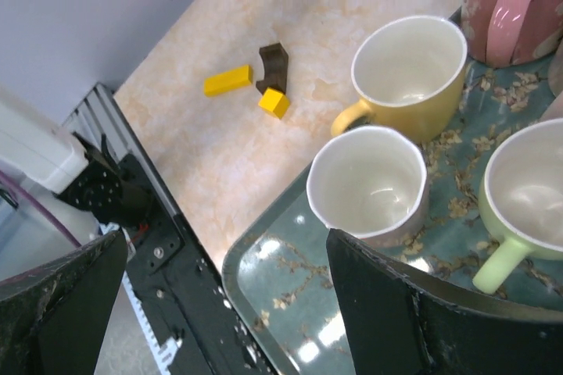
**Question:** teleop check: sideways distance from claw to the teal floral tray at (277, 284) in cm? Tell me briefly.
**Answer:** About 5.1 cm to the right, I think.

**Question:** teleop check: sideways distance from claw to the pink mug in cm? Tell me briefly.
**Answer:** About 19.1 cm to the right, I think.

**Question:** what's the forward distance to the teal floral tray from the fingertips along the gripper's axis
In cm, please. Tell me briefly.
**Answer:** 7.9 cm ahead.

**Question:** How far is the pink mug beyond where the jaws currently end, along the gripper axis in cm? Tell me briefly.
**Answer:** The pink mug: 14.8 cm.

